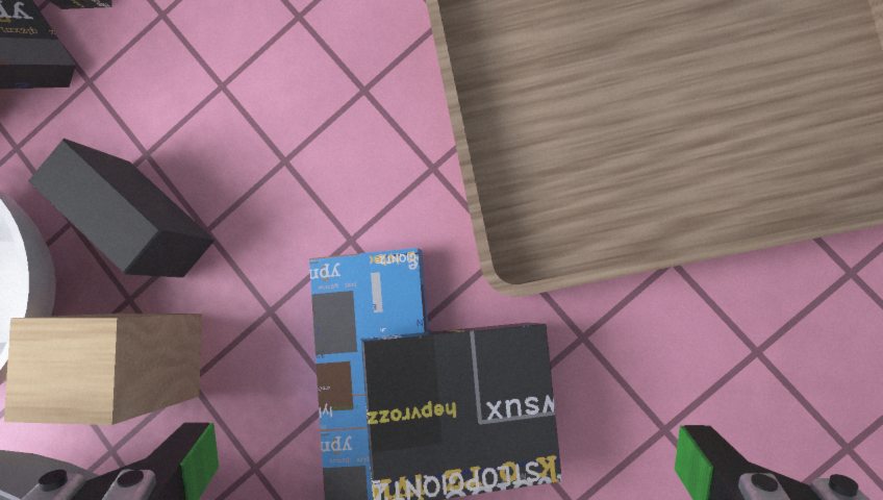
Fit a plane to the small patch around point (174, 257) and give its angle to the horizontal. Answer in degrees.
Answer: 90 deg.
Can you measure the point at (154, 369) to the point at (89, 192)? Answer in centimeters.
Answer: 8.0 cm.
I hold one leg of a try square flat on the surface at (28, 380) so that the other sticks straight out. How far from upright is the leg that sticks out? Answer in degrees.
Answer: 0 deg.
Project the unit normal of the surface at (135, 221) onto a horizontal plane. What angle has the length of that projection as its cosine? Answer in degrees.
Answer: 90 deg.
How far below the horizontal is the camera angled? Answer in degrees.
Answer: 82 deg.
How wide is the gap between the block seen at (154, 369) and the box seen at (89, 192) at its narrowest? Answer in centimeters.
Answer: 1.7 cm.
